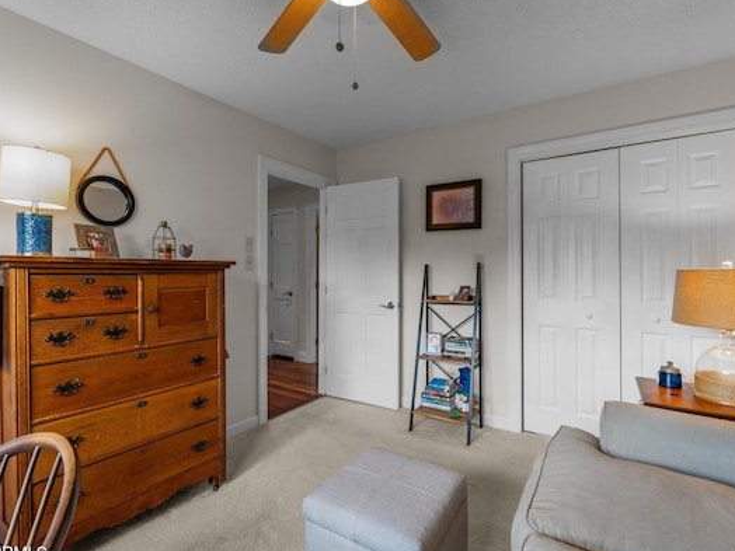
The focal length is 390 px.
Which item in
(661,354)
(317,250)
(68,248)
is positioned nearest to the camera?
(68,248)

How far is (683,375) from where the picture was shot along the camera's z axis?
2.35 meters

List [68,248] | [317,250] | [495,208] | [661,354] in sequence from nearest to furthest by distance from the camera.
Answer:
1. [68,248]
2. [661,354]
3. [495,208]
4. [317,250]

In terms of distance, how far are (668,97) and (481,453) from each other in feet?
8.29

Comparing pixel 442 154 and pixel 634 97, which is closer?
pixel 634 97

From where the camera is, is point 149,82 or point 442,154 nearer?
point 149,82

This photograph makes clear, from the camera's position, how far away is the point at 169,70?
237 cm

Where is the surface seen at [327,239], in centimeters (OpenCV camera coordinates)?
(-38, -35, 373)

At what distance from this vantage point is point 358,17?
1890mm

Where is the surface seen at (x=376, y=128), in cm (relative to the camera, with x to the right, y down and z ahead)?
(8, -124, 328)

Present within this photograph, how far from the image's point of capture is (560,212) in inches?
108

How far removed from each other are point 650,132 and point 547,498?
7.80 feet

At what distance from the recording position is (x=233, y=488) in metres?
2.13

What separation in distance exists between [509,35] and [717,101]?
1347mm

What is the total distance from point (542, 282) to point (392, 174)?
5.17 feet

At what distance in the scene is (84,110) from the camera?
2094 millimetres

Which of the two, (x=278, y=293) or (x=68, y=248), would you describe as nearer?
(x=68, y=248)

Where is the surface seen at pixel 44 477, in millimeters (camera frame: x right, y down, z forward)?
(-1252, 784, 1503)

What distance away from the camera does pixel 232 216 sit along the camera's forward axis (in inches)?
112

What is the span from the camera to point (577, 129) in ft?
8.79

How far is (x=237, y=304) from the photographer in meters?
2.85

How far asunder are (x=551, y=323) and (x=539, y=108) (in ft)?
5.09

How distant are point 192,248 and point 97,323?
2.84ft
